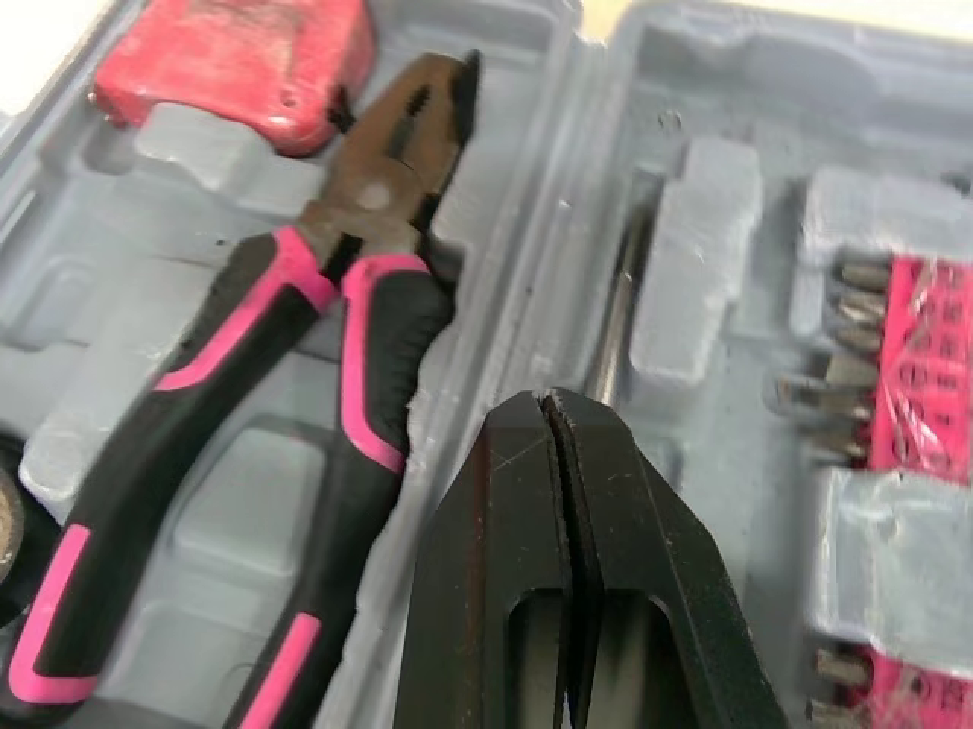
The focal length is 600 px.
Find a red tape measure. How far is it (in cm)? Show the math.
Pixel: (237, 69)
Endpoints: (96, 78), (365, 78)
Apparent size = 365 - 96 = 269 px
True size ~ 6.5 cm
Depth = focal length * true size / apparent size = 600 * 6.5 / 269 = 14.5 cm
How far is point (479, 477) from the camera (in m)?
0.072
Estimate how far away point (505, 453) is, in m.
0.073
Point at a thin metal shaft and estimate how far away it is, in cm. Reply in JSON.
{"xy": [618, 325], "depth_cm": 12.3}
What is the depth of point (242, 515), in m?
0.110
